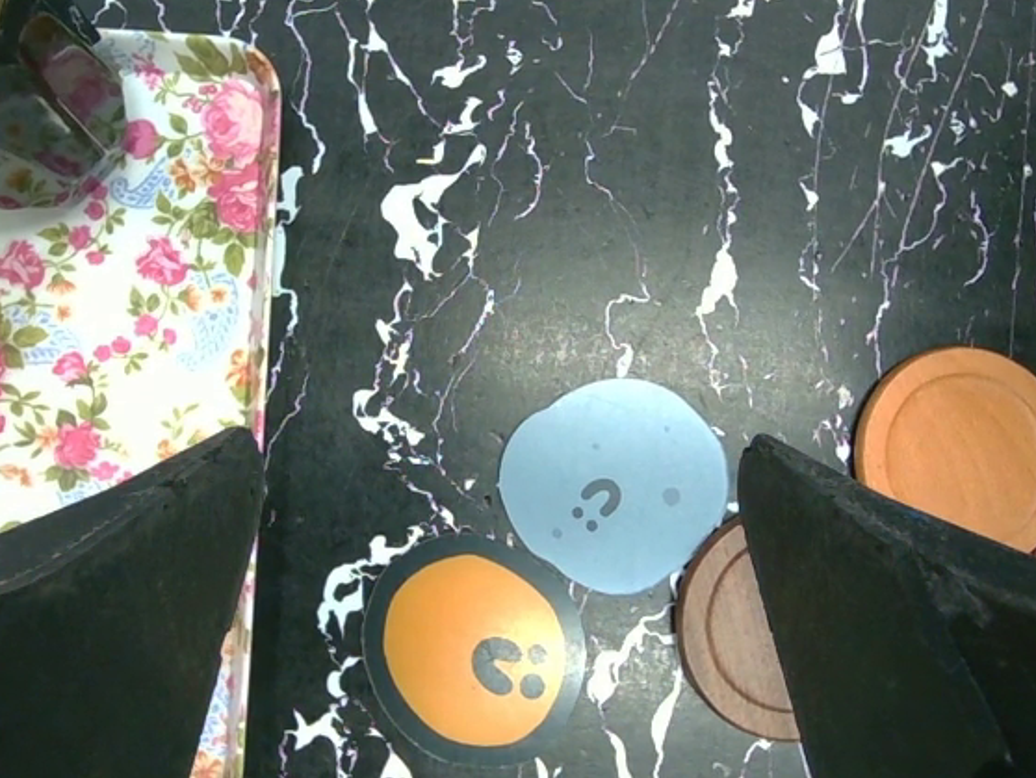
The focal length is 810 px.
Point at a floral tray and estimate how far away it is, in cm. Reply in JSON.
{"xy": [117, 279], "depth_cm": 30.8}
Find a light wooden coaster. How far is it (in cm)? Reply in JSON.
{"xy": [960, 437], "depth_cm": 32.1}
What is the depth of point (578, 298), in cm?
32.3
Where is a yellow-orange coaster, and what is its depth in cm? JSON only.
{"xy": [474, 635], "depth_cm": 30.9}
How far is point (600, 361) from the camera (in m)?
0.321
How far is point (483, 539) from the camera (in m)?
0.312
